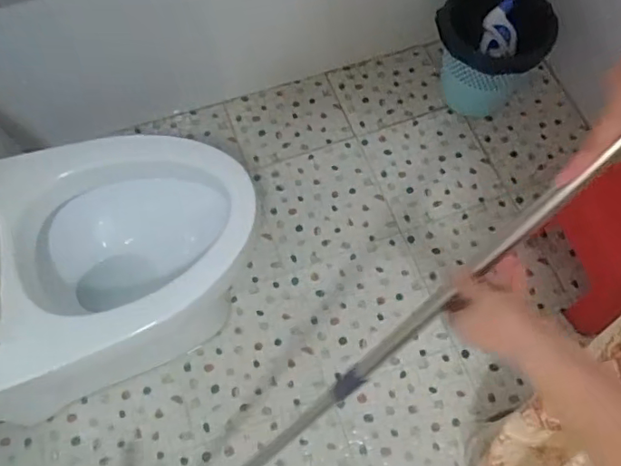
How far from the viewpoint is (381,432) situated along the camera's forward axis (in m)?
1.151

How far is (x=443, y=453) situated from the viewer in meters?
1.131

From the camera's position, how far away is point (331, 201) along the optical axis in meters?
1.381

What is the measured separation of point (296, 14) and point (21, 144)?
0.729 m

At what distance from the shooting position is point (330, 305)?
1.280 metres

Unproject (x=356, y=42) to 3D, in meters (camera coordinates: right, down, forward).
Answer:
(0.126, -0.514, 1.481)

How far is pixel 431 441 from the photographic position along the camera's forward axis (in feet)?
3.739

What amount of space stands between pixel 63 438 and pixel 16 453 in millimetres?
93

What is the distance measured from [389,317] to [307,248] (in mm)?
257

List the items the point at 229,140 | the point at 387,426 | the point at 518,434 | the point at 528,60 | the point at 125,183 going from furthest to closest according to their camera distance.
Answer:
the point at 229,140, the point at 528,60, the point at 387,426, the point at 125,183, the point at 518,434

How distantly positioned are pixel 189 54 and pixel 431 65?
669 millimetres

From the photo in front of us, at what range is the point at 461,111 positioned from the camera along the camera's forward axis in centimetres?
149.6

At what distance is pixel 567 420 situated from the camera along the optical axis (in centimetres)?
38.1

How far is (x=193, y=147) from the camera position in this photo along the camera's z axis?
98.4 cm

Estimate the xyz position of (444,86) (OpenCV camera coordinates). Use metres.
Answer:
(0.372, -0.405, 1.509)

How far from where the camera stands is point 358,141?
144.8 cm

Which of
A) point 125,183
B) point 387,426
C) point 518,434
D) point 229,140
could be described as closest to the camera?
point 518,434

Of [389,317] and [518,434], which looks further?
[389,317]

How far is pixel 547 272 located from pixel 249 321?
2.331 feet

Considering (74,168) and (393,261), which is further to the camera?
(393,261)

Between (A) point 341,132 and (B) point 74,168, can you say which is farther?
(A) point 341,132

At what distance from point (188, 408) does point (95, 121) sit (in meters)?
0.741

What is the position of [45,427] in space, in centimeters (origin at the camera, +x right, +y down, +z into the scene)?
(-55.4, 40.8, 118.9)
